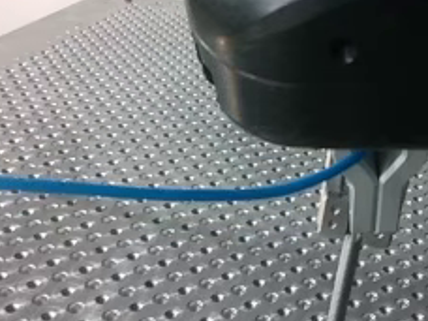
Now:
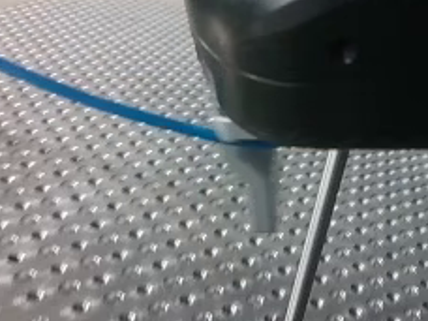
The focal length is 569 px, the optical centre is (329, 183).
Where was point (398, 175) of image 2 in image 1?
[424, 197]
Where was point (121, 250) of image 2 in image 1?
[170, 311]
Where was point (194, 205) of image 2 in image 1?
[232, 253]
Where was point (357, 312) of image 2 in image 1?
out of view
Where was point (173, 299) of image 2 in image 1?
out of view
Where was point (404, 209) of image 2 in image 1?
out of view
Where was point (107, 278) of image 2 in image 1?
out of view
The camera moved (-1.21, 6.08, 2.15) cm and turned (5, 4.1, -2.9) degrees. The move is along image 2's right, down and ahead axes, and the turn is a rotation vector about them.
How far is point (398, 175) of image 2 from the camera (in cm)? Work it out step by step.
In image 1: (424, 197)
Lens distortion: small
With the camera's turn undone = (424, 197) rotated by (-5, -4.1, 2.9) degrees = (381, 250)
Parallax in y = 250 - 175 = 75 px
Pixels from centre = 250 - 183 = 67 px
Depth = (focal length * move down - pixels from centre * move ahead) / parallax = (569 * 6.08 - 67 * 2.15) / 75 = (3459.52 - 144.05) / 75 = 3315.47 / 75 = 44.2 cm
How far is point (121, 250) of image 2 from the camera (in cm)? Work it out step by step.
In image 1: (170, 311)
Lens distortion: small
With the camera's turn undone = (170, 311) rotated by (-5, -4.1, 2.9) degrees = (113, 358)
Parallax in y = 358 - 250 = 108 px
Pixels from centre = 358 - 183 = 175 px
Depth = (focal length * move down - pixels from centre * move ahead) / parallax = (569 * 6.08 - 175 * 2.15) / 108 = (3459.52 - 376.25) / 108 = 3083.27 / 108 = 28.5 cm
